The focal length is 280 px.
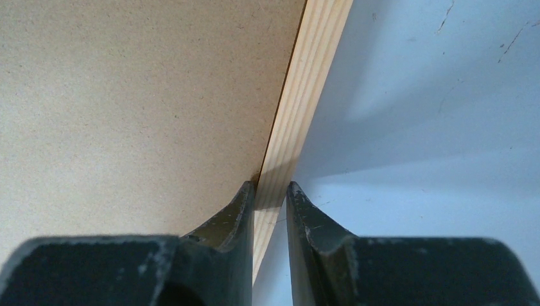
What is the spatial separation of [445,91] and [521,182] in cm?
6.7

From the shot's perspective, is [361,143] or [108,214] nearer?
[361,143]

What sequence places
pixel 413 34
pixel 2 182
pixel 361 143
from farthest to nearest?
1. pixel 2 182
2. pixel 361 143
3. pixel 413 34

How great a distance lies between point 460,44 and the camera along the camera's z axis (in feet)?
0.35

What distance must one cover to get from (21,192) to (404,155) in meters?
0.24

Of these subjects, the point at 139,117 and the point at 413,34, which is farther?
the point at 139,117

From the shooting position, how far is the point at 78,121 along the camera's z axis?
14.9cm

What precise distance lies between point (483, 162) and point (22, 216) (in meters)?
0.29

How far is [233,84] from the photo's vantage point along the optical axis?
4.90 inches

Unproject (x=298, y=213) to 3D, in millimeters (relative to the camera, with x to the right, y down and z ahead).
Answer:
(10, 21, 96)

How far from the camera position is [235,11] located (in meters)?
0.11

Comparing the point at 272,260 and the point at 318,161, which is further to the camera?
the point at 272,260

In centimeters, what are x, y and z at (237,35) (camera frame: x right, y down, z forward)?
(-1.3, -4.8, 11.3)

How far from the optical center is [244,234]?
83 mm

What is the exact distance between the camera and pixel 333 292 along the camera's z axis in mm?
45

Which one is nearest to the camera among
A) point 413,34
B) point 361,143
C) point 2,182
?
point 413,34

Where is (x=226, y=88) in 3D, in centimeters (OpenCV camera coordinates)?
(-2.0, -2.9, 12.6)

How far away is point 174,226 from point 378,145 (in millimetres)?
136

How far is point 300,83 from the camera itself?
0.11 meters

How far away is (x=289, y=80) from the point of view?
0.11 m

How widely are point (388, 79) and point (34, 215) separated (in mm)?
246

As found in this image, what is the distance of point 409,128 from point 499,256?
107 millimetres

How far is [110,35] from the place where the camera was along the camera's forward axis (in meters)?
0.12
